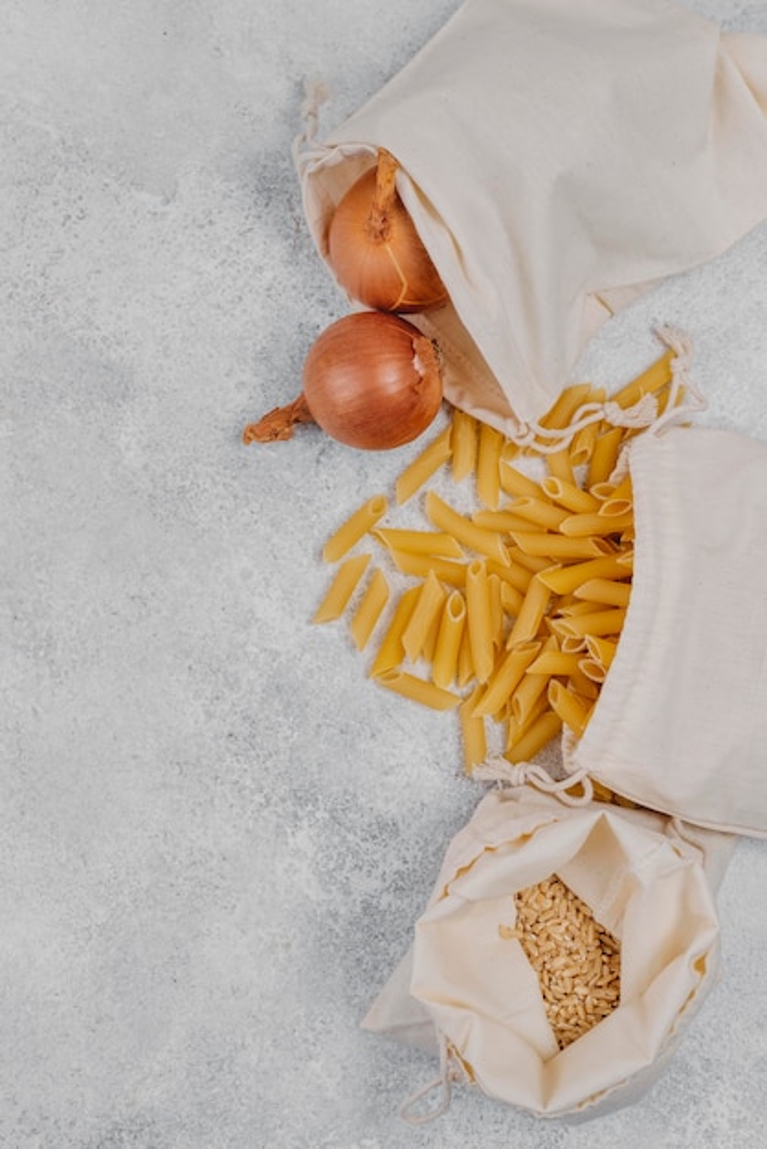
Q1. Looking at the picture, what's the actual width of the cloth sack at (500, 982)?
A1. 13.0 centimeters

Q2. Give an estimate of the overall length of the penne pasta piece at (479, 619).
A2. 5.3 centimeters

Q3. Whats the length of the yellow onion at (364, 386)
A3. 8.7 centimeters

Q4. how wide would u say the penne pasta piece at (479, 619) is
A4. 1.0 centimeters

